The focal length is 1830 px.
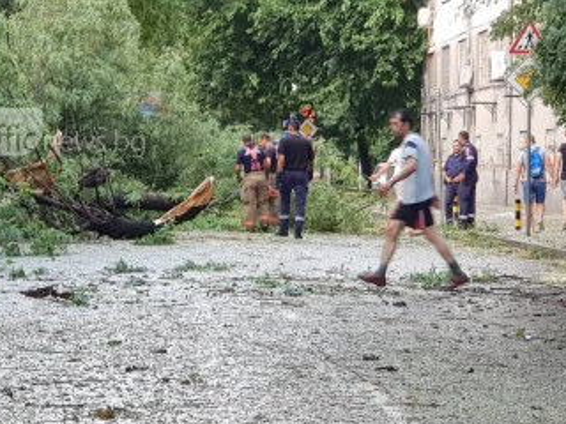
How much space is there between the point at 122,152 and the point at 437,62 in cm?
2692

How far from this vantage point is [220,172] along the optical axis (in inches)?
1401

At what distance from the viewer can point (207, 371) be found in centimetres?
1142

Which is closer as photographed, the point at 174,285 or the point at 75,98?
the point at 174,285

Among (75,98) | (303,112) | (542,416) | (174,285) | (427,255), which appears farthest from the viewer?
(303,112)

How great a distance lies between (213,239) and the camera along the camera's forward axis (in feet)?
98.4

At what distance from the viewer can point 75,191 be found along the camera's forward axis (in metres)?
28.2

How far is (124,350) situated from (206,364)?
3.23 ft

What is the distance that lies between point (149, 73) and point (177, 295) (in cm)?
1793

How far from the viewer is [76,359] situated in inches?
472

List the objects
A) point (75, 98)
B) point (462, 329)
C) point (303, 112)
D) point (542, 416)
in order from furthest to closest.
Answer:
point (303, 112)
point (75, 98)
point (462, 329)
point (542, 416)

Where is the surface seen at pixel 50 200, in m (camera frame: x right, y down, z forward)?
(-3.52, -0.17, 27.65)

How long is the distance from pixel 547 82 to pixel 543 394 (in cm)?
1553

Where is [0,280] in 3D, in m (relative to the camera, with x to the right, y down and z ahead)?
(-2.99, 0.73, 19.36)

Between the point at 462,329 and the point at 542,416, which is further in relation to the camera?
the point at 462,329

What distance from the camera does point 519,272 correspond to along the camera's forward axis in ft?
72.6

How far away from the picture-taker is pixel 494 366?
1194cm

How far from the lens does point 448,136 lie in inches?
2218

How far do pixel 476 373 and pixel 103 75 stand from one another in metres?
21.6

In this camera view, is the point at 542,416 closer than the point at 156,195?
Yes

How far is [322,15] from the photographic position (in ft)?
194

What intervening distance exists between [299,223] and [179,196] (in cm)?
207

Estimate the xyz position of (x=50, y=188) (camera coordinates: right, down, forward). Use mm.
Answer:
(-3527, -359, 27721)
